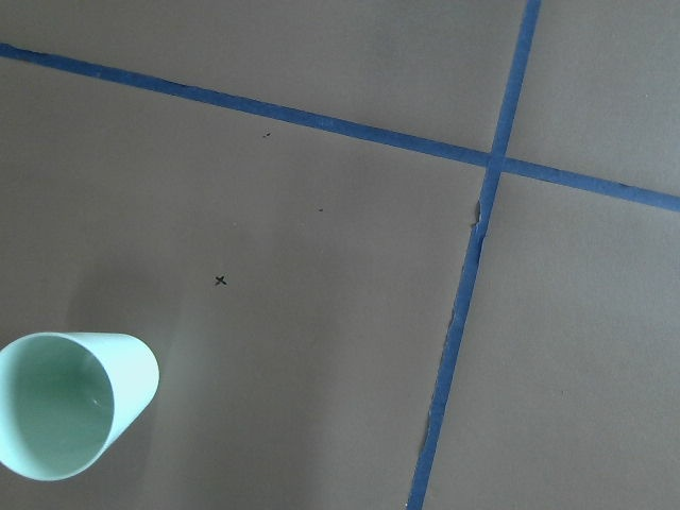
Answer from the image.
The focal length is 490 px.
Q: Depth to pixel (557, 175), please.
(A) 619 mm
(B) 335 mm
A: (B) 335 mm
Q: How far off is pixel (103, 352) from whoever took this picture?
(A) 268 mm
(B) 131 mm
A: (A) 268 mm
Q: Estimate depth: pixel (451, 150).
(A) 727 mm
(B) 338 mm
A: (B) 338 mm
